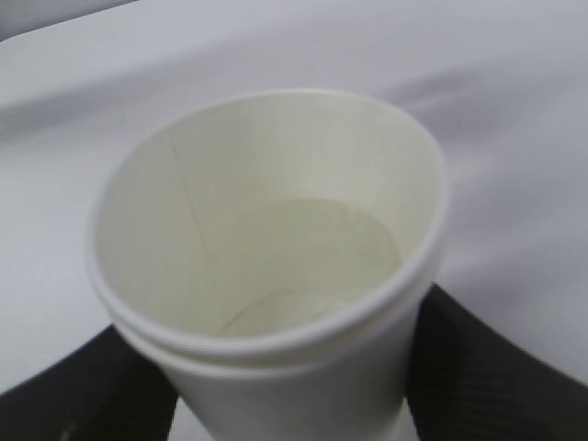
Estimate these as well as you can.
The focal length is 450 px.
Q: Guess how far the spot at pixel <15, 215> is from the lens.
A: 30.5 cm.
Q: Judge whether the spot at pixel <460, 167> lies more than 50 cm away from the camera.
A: Nope.
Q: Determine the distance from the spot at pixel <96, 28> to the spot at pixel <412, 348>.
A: 60.7 cm.
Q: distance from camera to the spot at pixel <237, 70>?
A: 40.6 cm.
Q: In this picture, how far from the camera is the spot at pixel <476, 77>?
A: 32.3 cm.
